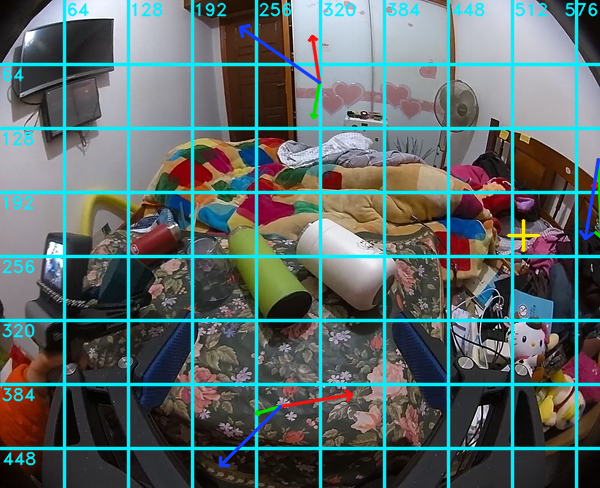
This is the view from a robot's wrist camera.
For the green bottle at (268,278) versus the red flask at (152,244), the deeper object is the red flask.
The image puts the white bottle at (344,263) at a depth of 11 inches.
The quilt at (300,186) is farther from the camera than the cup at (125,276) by 23 inches.
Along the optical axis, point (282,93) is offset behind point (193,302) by 75 inches.
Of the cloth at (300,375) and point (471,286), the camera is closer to the cloth at (300,375).
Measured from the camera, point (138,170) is 55 inches away.
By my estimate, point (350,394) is 9 inches from the camera.
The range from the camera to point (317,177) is 32 inches.
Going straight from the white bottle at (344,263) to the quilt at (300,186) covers 23 inches.
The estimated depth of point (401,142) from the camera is 72 inches.
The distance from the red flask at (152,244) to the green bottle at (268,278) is 11 inches.
